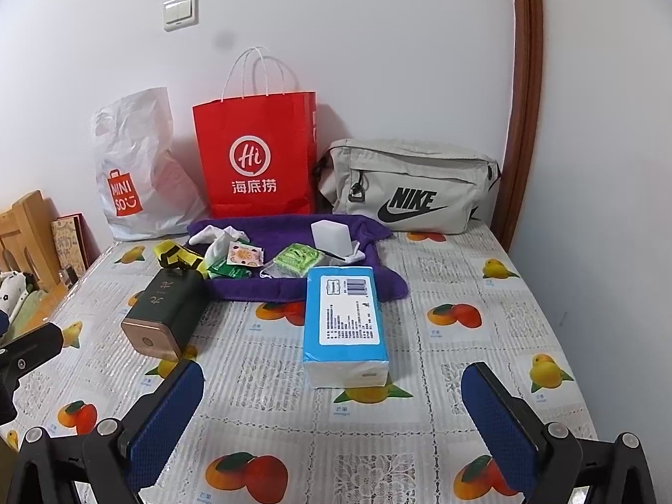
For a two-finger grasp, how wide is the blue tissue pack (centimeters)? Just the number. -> 8.7
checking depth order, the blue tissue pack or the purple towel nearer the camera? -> blue tissue pack
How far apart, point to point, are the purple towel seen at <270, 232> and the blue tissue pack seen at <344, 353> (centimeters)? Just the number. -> 36.6
